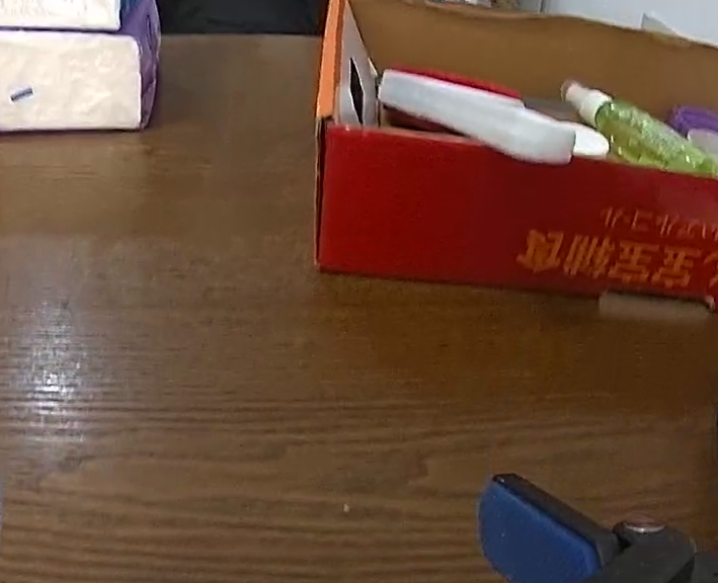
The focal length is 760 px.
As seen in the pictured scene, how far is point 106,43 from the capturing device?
38.9 centimetres

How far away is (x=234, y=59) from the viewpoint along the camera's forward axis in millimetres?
532

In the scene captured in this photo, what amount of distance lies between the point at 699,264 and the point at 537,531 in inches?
9.64

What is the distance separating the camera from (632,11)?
5.082ft

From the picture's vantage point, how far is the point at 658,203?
0.987ft

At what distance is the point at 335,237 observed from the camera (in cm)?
31.5

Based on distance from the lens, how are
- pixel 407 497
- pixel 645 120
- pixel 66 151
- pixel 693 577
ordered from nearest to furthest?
pixel 693 577, pixel 407 497, pixel 66 151, pixel 645 120

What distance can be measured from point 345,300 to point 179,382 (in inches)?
3.21

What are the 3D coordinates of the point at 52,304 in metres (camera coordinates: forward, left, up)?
(0.293, 0.125, -0.005)

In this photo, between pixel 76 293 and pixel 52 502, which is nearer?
pixel 52 502

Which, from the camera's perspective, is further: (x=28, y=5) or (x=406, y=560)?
(x=28, y=5)

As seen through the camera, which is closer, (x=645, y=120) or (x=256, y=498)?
(x=256, y=498)

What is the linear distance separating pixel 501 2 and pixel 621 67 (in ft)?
5.524

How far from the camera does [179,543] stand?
0.696ft

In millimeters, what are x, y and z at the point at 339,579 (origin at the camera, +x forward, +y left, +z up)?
(210, 4, -83)

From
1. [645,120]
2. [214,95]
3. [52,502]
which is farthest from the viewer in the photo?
[214,95]

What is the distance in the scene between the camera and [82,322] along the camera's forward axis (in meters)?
0.285

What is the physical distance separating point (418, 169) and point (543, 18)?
25.0 cm

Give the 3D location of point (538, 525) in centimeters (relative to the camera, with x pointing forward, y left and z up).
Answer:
(11.7, -3.0, -3.8)

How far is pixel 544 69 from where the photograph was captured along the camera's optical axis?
1.631ft

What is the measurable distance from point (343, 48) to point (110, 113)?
0.140 m

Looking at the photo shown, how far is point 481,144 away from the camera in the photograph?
286mm

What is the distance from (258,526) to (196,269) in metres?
0.136
